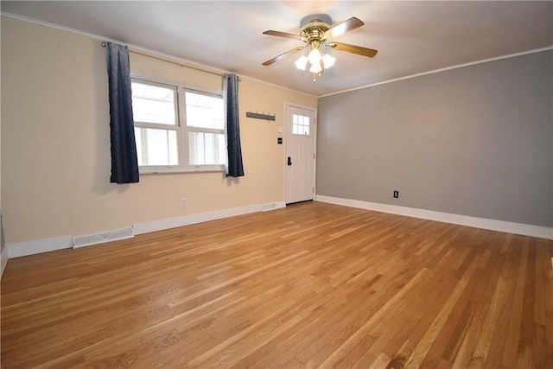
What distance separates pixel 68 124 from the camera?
2.67m

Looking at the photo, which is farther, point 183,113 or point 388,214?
point 388,214

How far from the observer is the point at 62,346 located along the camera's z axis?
1.32 meters

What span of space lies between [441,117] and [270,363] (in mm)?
4342

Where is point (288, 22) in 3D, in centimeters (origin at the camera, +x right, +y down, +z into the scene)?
(12, -174, 247)

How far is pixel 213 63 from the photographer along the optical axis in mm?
3592

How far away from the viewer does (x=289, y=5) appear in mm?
2186

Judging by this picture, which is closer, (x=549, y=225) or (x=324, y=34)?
(x=324, y=34)

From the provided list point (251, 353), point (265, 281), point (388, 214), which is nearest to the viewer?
point (251, 353)

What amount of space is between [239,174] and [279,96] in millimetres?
1927

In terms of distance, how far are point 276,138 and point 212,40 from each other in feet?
7.34

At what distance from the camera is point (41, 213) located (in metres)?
2.58

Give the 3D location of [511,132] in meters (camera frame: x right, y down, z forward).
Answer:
(3.32, -0.73, 3.27)

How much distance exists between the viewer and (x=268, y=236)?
3.14 meters

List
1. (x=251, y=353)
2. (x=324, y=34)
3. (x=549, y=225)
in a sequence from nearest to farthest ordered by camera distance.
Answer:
(x=251, y=353) < (x=324, y=34) < (x=549, y=225)

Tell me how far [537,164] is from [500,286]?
2286 mm

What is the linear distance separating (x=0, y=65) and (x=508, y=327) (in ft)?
15.7

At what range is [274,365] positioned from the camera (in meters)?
1.19

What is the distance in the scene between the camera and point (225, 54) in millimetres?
3271

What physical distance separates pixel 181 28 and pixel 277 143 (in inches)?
104

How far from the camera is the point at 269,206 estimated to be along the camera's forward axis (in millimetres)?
4742

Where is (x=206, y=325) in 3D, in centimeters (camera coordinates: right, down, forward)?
(-45, 90, 148)

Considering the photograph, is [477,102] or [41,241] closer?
[41,241]
